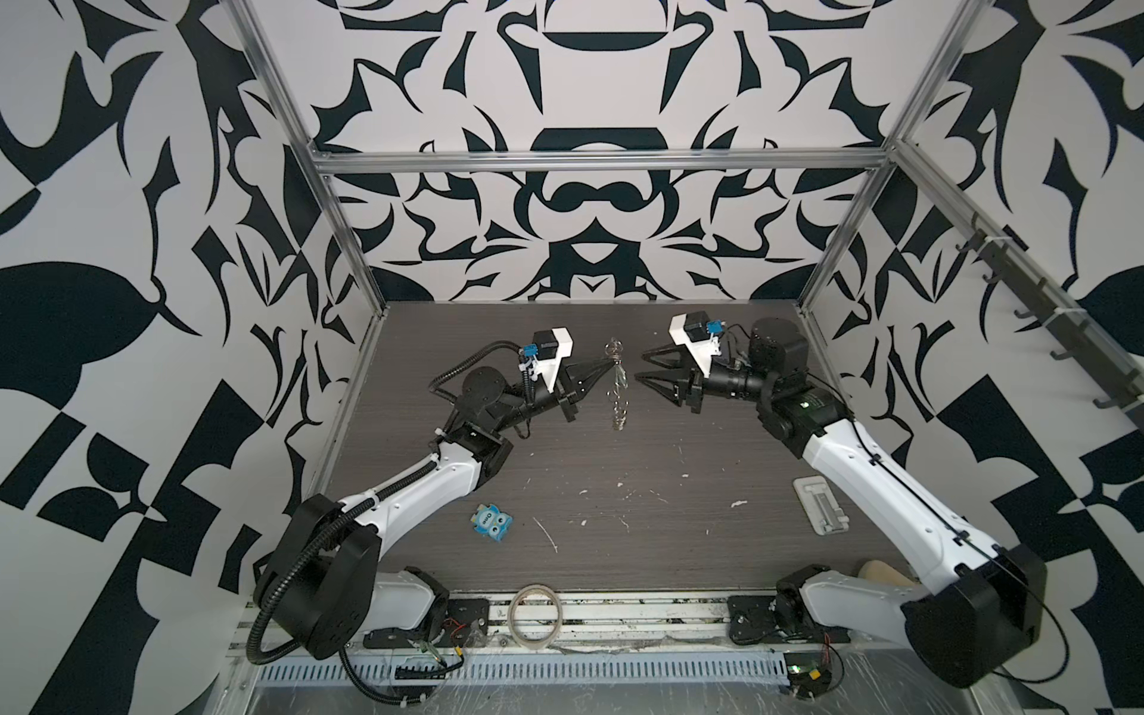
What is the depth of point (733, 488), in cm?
91.0
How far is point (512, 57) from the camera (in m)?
0.81
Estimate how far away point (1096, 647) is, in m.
0.58
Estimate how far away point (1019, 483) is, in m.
0.68
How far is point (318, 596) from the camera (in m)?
0.42
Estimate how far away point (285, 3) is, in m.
0.75
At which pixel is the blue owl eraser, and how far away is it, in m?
(490, 520), 0.850 m
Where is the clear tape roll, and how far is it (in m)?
(518, 637), 0.730 m
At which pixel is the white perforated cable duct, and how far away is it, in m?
(580, 667), 0.720 m
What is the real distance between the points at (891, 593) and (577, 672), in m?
0.47
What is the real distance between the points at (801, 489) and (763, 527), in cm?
11.6
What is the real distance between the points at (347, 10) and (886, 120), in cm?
101.8
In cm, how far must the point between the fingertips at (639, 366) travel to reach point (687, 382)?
9.4
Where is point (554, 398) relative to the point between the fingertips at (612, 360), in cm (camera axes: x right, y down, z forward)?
-8.6, 5.4, -3.1
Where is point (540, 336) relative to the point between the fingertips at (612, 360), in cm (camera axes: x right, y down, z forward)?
-10.2, -3.3, -8.4
